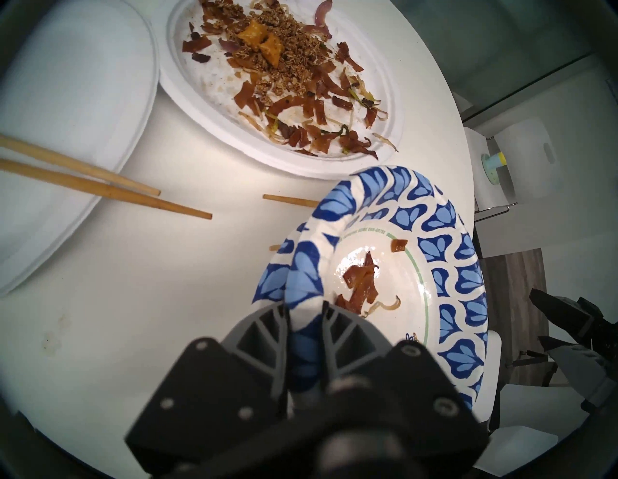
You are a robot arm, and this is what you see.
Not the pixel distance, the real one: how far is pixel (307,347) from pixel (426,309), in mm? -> Just about 131mm.
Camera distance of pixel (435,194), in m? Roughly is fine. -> 0.15m, roughly.
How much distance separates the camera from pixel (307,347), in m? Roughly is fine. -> About 0.10m from the camera.
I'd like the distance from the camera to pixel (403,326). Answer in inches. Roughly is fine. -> Around 7in.
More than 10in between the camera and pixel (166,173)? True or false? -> false
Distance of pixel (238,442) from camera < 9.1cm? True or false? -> true
